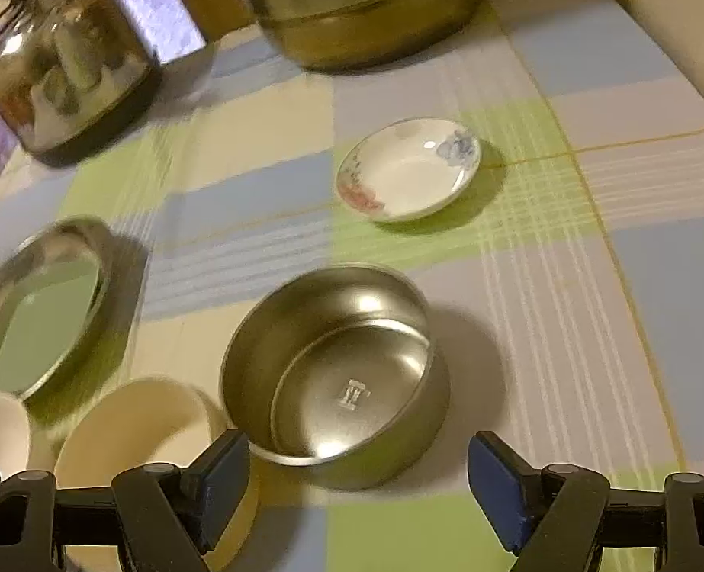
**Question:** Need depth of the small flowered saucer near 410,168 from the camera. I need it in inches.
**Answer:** I'd say 16.0 inches.

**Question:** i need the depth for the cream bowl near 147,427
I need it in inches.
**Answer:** Around 12.8 inches.

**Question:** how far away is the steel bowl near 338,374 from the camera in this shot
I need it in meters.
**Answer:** Roughly 0.321 meters.

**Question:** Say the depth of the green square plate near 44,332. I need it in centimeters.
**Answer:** The camera is 45.4 centimeters from the green square plate near 44,332.

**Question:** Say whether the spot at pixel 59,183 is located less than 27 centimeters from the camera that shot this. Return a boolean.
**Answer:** False

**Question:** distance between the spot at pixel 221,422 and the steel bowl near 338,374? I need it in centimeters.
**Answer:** That's roughly 7.7 centimeters.

